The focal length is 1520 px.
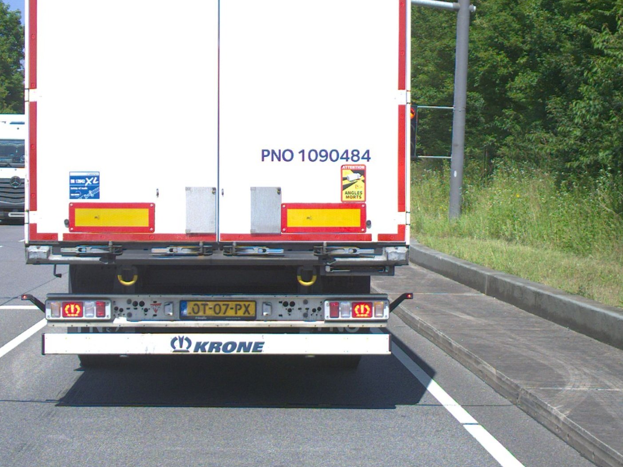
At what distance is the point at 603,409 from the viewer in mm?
10147

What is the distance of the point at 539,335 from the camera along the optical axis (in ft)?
50.4

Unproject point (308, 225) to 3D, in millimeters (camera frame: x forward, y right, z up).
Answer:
(10030, -21, 55)

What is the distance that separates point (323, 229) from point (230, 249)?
652 mm

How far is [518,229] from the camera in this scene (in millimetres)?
29698

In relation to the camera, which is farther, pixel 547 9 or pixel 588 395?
pixel 547 9

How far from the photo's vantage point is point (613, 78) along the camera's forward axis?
26214 mm

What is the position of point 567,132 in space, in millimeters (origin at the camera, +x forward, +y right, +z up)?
(33174, 5545, 2182)

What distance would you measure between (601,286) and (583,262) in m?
4.02

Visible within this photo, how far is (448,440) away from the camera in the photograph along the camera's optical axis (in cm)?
950

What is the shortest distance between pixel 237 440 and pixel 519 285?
34.5ft

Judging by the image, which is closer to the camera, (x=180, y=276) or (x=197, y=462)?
(x=197, y=462)

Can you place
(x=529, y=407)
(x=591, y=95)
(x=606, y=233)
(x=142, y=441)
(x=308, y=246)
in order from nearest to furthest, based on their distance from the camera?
(x=142, y=441) < (x=308, y=246) < (x=529, y=407) < (x=606, y=233) < (x=591, y=95)

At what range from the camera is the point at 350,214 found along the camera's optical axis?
33.0 feet

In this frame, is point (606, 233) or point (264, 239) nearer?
point (264, 239)

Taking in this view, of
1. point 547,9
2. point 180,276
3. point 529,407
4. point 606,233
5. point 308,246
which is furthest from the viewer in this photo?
point 547,9

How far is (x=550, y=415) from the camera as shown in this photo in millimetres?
10151

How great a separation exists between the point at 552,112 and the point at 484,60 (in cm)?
473

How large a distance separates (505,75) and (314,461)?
3004cm

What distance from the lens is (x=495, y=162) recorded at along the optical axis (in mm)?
39045

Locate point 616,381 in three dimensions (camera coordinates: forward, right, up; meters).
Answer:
(11.67, 2.32, -1.12)

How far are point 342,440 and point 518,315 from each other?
28.0 feet

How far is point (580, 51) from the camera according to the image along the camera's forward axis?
3122 cm
